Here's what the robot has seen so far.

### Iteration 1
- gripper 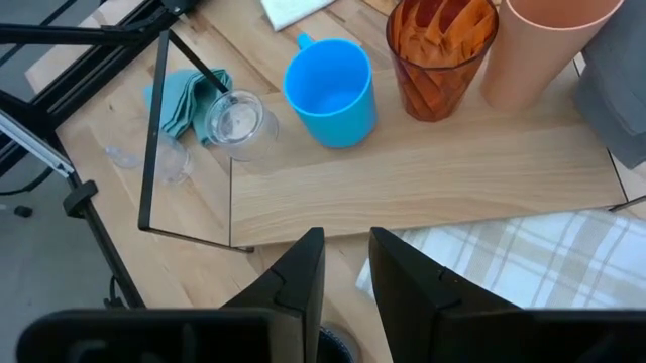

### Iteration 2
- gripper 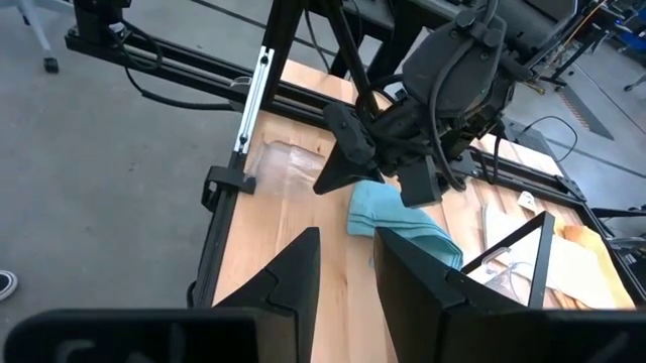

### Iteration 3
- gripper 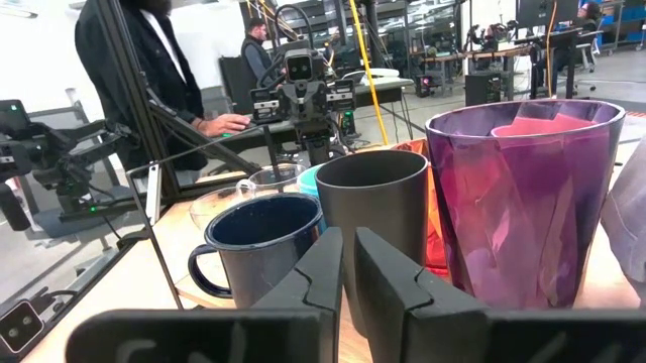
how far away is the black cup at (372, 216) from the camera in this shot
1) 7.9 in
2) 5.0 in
1)
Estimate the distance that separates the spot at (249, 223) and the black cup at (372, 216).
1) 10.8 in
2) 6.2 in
2)
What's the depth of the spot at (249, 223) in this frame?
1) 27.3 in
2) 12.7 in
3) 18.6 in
2)
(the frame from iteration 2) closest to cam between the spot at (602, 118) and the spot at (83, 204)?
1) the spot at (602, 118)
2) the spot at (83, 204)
2)
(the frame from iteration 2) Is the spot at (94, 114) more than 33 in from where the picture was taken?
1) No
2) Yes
2)
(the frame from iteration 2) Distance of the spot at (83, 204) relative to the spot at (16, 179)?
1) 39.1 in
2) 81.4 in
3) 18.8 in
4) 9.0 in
4)
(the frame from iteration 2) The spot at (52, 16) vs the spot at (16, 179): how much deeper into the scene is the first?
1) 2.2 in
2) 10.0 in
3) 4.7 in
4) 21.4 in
4)
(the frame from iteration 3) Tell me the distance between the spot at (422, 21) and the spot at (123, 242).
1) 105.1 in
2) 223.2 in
2)
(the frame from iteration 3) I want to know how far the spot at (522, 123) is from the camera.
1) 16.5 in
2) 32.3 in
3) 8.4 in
3)
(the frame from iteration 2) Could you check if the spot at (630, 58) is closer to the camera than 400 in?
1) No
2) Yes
2)
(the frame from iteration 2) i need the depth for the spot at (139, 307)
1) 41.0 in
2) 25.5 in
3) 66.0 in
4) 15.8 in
1)
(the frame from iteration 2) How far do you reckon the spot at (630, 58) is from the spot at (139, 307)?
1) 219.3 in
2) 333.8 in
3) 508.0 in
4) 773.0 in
2)
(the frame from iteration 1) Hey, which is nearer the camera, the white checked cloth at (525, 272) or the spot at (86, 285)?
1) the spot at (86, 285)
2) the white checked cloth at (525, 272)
2)
